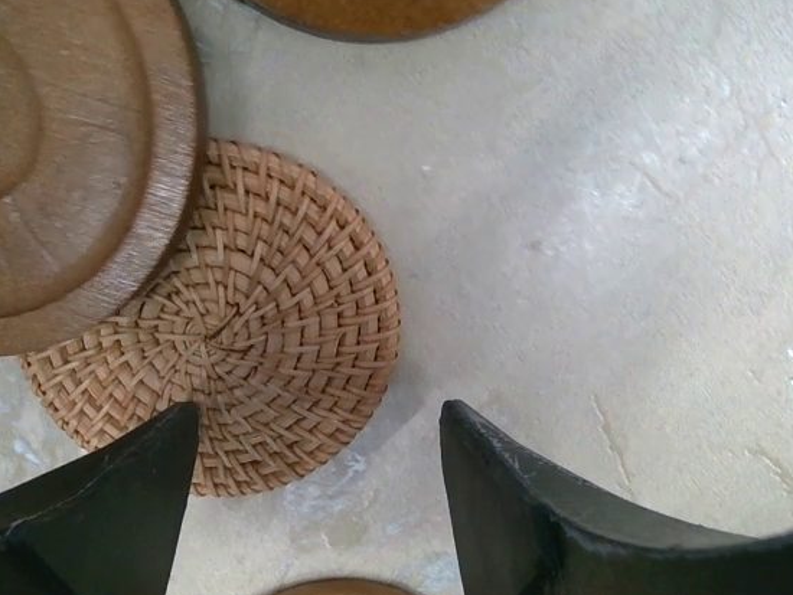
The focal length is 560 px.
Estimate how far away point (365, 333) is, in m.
0.147
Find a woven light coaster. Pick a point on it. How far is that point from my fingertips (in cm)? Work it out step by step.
Where the fingertips would meet: pixel (319, 414), depth ≈ 14.8 cm
Woven light coaster: pixel (267, 326), depth ≈ 14.5 cm
Forward = object depth - fingertip depth = 14.5 - 14.8 = -0.3 cm
Right of the fingertips ≈ -1.3 cm
Down from the fingertips ≈ -2.3 cm
Straight-line distance = sqrt(forward^2 + right^2 + down^2) = sqrt((-0.3)^2 + (-1.3)^2 + (-2.3)^2) = 2.7 cm
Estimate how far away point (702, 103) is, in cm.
13.9
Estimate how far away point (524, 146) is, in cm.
14.0
